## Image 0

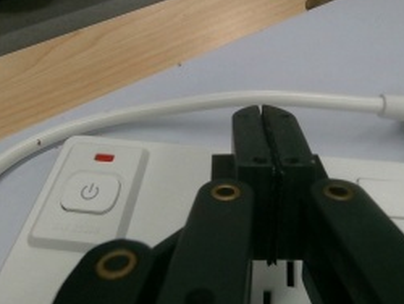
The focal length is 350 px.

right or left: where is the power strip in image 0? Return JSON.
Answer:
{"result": "left"}
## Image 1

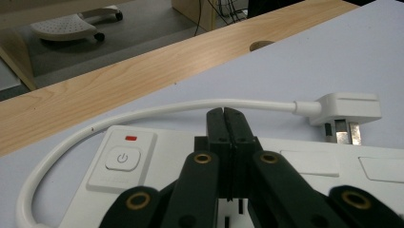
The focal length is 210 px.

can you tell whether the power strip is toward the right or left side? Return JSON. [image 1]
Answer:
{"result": "left"}
